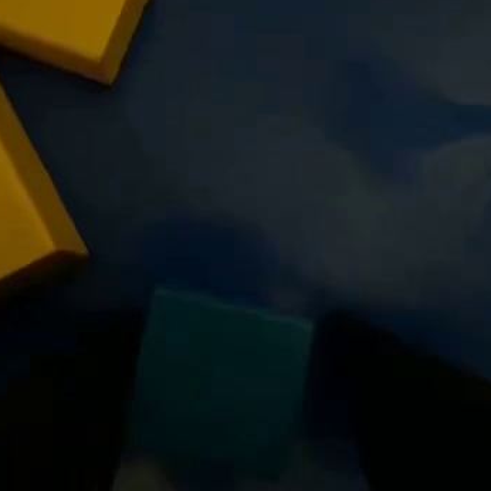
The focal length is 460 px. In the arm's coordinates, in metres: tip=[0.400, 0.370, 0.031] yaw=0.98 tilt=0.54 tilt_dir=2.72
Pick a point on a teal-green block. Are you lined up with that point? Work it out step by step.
Teal-green block: at (223, 368)
Spot straight below the gripper: (234, 331)
Error right in the picture ≈ -0.002 m
Error up in the picture ≈ -0.007 m
Picture right, in the arm's axes = (cos(yaw), sin(yaw)) = (cos(0.98), sin(0.98)) = (0.557, 0.830)
Picture up, in the arm's axes = (-sin(yaw), cos(yaw)) = (-0.830, 0.557)
Move = error right × picture right + error up × picture up = -0.002 × (0.557, 0.830) + (-0.007) × (-0.830, 0.557) = (0.005, -0.006) m
New position = tip + move = (0.400, 0.370) + (0.005, -0.006) = (0.405, 0.364) m
Distance to move = √(0.005² + (-0.006)²) = 0.008 m
Lined up (within 0.02 m)? 0.008 < 0.02, so yes
